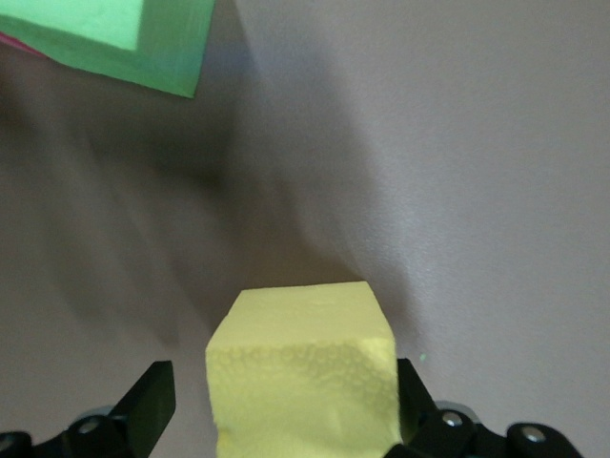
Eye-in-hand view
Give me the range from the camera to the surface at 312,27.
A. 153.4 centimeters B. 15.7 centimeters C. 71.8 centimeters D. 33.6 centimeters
B. 15.7 centimeters
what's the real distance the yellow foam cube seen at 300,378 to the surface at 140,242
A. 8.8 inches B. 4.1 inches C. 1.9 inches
B. 4.1 inches
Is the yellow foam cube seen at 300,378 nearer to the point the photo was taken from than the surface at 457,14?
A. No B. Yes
B. Yes
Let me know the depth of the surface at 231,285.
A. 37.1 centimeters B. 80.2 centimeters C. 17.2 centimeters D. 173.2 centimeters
C. 17.2 centimeters
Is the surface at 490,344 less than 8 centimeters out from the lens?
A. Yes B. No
B. No
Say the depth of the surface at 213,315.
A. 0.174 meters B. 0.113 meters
A. 0.174 meters
